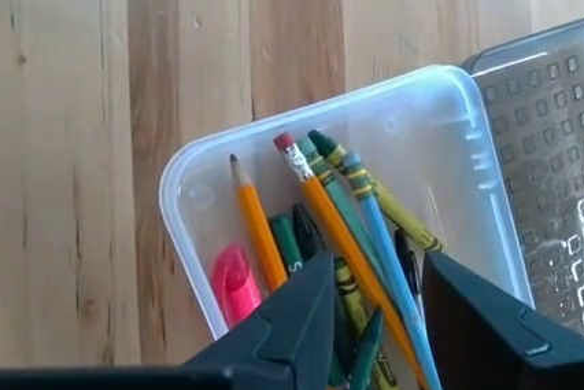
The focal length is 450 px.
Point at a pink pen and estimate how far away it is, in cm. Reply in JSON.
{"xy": [235, 287], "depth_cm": 15.8}
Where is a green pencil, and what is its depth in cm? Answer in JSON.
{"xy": [369, 343], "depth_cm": 18.2}
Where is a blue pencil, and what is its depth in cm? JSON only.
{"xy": [357, 173], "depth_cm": 18.2}
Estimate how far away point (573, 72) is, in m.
0.253
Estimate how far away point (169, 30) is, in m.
0.156
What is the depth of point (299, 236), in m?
0.175
